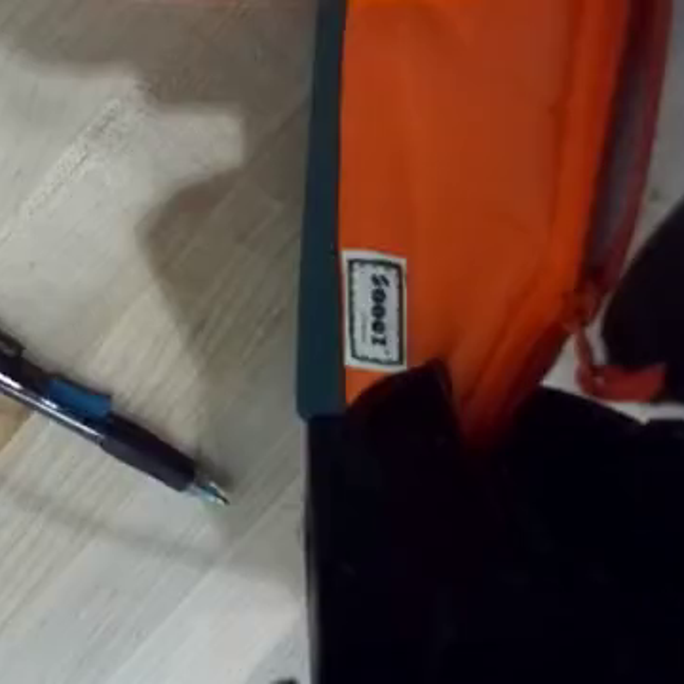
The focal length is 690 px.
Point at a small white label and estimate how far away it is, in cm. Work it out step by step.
Pixel: (373, 272)
Edge pixels: (374, 253), (374, 369)
Span in the image = 369 − 253 = 116 px
Actual span ≈ 3.5 cm
Distance = focal length × actual span / span in the image = 690 × 3.5 / 116 = 20.8 cm
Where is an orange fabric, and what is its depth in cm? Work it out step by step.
Pixel: (479, 76)
Edge pixels: (341, 213), (590, 221)
Span in the image = √((590 − 341)² + (221 − 213)²) = 249 px
Actual span ≈ 7.1 cm
Distance = focal length × actual span / span in the image = 690 × 7.1 / 249 = 19.7 cm
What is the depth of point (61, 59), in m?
0.212
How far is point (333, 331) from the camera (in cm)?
23.5
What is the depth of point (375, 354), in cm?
21.2
